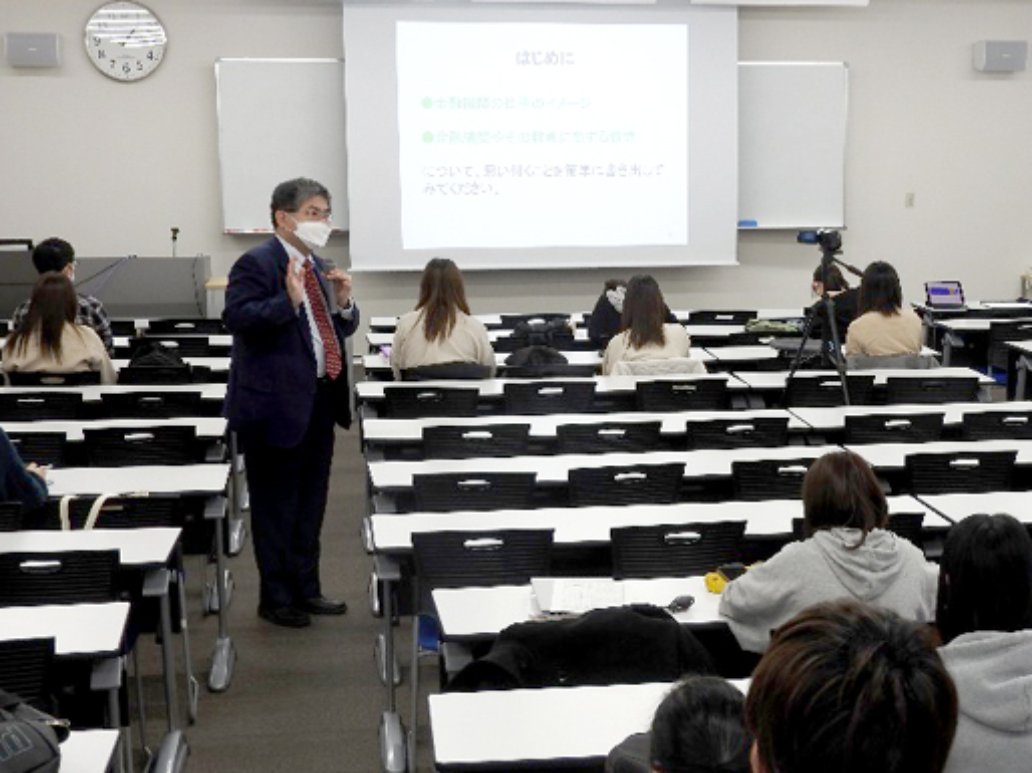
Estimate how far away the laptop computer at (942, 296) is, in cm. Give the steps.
Edges: (925, 295), (964, 295)
Physical size: about 30.9 cm
Size in pixels = 964 - 925 = 39 px
Focal length: about 1600 px
Distance from the camera = focal length * physical size / size in pixels = 1600 * 30.9 / 39 = 1267.7 cm
